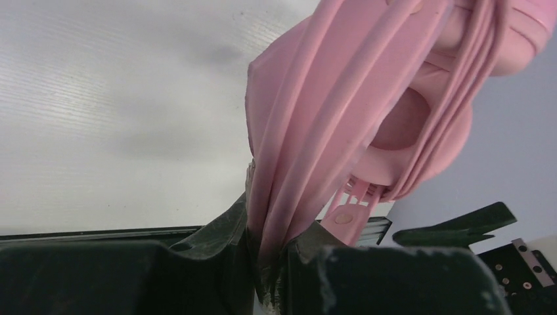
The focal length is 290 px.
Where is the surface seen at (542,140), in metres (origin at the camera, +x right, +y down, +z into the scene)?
(0.628, -0.050, 0.681)

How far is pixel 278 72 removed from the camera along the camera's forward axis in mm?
90

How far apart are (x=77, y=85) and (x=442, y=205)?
87.9cm

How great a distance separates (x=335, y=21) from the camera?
0.085 m

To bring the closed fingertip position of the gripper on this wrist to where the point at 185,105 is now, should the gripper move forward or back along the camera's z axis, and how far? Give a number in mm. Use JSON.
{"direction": "forward", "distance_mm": 188}

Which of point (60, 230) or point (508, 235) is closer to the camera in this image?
point (60, 230)

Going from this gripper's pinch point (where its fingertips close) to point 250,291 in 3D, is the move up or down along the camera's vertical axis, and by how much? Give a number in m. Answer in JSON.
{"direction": "down", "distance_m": 0.032}

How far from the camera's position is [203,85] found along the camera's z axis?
0.339m

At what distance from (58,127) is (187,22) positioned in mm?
165

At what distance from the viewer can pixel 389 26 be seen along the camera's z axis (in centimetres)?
8.0

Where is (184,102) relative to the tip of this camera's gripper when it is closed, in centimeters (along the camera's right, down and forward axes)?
(-11.1, -8.5, 18.5)

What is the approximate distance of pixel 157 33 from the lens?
0.934ft

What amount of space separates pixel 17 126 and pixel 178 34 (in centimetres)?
17.1

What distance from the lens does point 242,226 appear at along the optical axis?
0.092m

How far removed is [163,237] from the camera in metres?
0.409

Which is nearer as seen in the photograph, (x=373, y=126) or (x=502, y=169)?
(x=373, y=126)

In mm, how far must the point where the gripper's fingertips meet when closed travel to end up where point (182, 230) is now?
324

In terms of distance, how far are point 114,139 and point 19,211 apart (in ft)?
0.379

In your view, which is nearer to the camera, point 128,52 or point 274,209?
point 274,209

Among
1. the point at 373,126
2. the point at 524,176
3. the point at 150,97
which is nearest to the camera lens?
the point at 373,126

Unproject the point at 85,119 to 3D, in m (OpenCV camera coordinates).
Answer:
(-0.198, -0.041, 0.283)

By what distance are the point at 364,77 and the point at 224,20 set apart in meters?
0.285

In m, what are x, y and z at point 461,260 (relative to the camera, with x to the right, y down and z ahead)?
(0.021, 0.012, 0.034)

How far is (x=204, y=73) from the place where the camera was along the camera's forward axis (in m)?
0.333

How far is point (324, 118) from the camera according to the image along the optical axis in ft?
0.270

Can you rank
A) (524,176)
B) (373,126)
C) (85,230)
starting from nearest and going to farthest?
(373,126)
(85,230)
(524,176)
